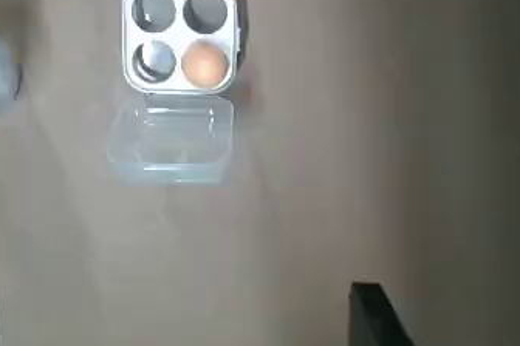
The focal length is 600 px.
Which is less likely to get stuck when fed through a small hole, the egg carton at (169,14) or the brown egg at (203,61)? Format: JSON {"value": "the brown egg"}
At the same range, which of the egg carton at (169,14) or the brown egg at (203,61) would return more points to a depth camera? Format: JSON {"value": "the egg carton"}
